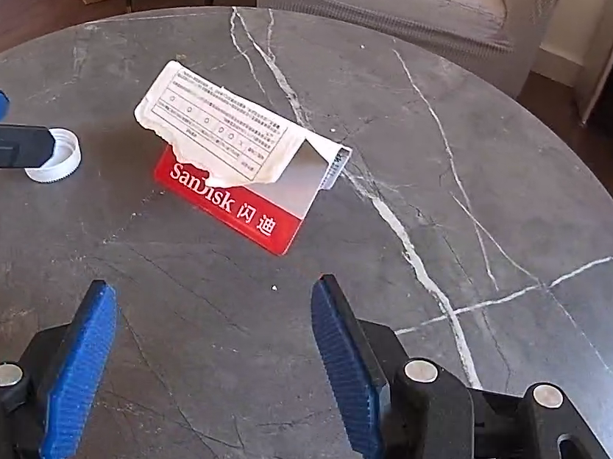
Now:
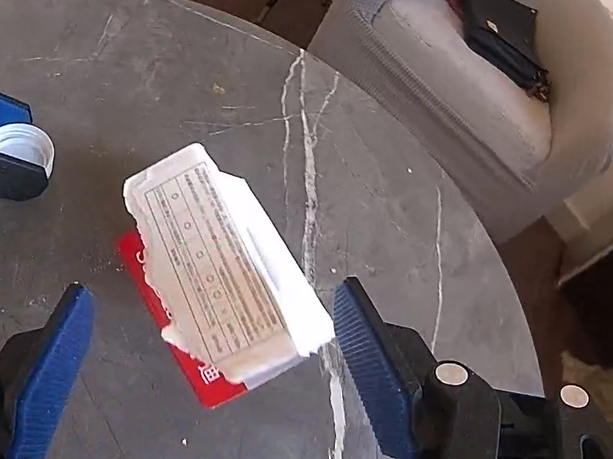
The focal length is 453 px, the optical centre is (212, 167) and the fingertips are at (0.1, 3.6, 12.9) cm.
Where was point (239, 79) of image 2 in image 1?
[193, 44]
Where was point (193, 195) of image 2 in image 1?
[184, 90]
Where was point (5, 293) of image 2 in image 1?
[81, 245]
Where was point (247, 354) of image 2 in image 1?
[272, 159]
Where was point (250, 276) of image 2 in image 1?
[247, 112]
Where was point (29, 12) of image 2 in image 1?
[11, 72]
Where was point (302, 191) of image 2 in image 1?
[279, 91]
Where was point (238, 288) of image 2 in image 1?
[244, 124]
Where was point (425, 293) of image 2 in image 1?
[420, 121]
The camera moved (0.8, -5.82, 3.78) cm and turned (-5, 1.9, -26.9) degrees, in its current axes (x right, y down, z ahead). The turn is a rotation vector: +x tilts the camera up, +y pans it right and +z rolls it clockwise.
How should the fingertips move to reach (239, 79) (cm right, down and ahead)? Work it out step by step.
Match in image 1: (193, 44)
Lens distortion: small
Corrected for the turn = (193, 44) rotated by (5, -1.9, 26.9) degrees = (246, 3)
Shift in y = 3 - 79 = -76 px
Pixels from centre = 3 - 167 = -164 px
Depth = (focal length * move down - pixels from centre * move ahead) / shift = (453 * (-5.82) - (-164) * 3.78) / (-76) = (-2636.46 - (-619.92)) / (-76) = -2016.54 / (-76) = 26.5 cm
Right of the camera = (x - centre x) * depth / focal length = (239 - 212) * 26.5 / 453 = 1.6 cm
Down from the camera = (y - centre y) * depth / focal length = (79 - 167) * 26.5 / 453 = -5.1 cm
Offset = (right, down, depth) - fingertips = (1.6, -5.1, 26.5) - (0.1, 3.6, 12.9) = (1.5, -8.7, 13.6) cm
Would the fingertips close on that exact spot? no
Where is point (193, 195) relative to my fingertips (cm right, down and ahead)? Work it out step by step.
Match in image 1: (184, 90)
Lens distortion: small
Corrected for the turn = (184, 90) rotated by (5, -1.9, 26.9) degrees = (217, 42)
Shift in y = 42 - 195 = -153 px
Pixels from centre = 42 - 167 = -125 px
Depth = (focal length * move down - pixels from centre * move ahead) / shift = (453 * (-5.82) - (-125) * 3.78) / (-153) = (-2636.46 - (-472.5)) / (-153) = -2163.96 / (-153) = 14.1 cm
Right of the camera = (x - centre x) * depth / focal length = (193 - 212) * 14.1 / 453 = -0.6 cm
Down from the camera = (y - centre y) * depth / focal length = (195 - 167) * 14.1 / 453 = 0.9 cm
Offset = (right, down, depth) - fingertips = (-0.6, 0.9, 14.1) - (0.1, 3.6, 12.9) = (-0.7, -2.7, 1.2) cm
Would the fingertips close on that exact spot? no
